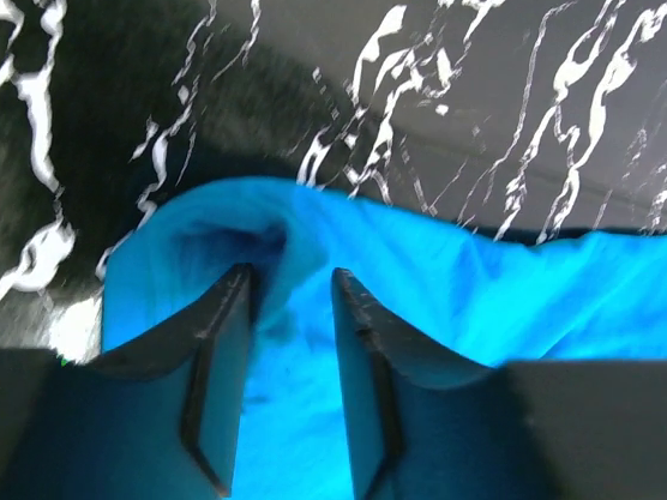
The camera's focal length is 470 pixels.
How far does the hand need to go straight ahead to be even with the blue cloth seen at column 596, row 295? Roughly is fine.

7 centimetres.

For alignment with the blue cloth seen at column 596, row 295, would you move the gripper left or right?

Right.

